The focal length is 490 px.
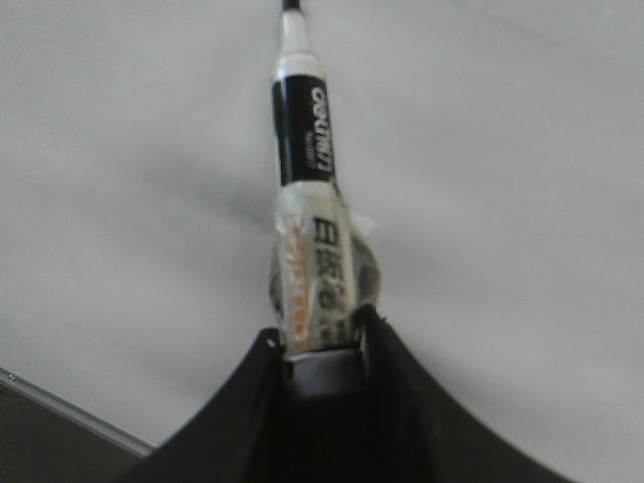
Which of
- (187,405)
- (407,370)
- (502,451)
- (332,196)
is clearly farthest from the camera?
(187,405)

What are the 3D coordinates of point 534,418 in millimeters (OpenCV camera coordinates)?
(89, 78, 206)

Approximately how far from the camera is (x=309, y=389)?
0.094 meters

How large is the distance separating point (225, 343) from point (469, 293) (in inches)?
4.56

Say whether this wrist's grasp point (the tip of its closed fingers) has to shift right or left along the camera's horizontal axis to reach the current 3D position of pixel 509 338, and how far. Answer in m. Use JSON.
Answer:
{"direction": "right", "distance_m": 0.075}

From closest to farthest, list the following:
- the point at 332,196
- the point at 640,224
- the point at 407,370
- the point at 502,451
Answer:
the point at 502,451, the point at 407,370, the point at 332,196, the point at 640,224

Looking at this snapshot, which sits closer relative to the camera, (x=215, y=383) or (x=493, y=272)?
(x=493, y=272)

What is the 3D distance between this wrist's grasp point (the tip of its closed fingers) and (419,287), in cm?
9.6

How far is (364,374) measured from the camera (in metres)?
0.094

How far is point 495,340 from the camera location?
0.206 meters

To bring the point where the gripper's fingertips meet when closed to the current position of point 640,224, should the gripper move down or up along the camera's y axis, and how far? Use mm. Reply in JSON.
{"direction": "up", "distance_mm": 34}

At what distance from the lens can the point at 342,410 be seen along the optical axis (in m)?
0.093

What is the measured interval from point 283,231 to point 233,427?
0.143 ft

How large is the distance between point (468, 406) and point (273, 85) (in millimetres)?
156

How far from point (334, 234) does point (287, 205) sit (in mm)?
12

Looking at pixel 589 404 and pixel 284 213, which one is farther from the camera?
pixel 589 404

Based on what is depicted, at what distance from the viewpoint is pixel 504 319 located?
0.669 feet

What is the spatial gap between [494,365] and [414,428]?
0.148 m

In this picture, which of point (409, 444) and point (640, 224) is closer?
point (409, 444)

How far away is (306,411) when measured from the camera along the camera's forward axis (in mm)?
93

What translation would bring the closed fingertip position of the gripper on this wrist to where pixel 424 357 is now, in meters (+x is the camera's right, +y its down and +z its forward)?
(0.041, 0.022, 0.093)

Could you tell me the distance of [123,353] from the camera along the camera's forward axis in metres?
0.255

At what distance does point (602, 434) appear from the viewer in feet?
0.668

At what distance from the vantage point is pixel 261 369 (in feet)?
0.302

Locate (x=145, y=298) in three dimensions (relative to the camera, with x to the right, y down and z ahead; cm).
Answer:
(-8.3, 3.3, 23.9)

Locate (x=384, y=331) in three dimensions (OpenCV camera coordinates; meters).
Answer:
(0.014, 0.021, 0.103)
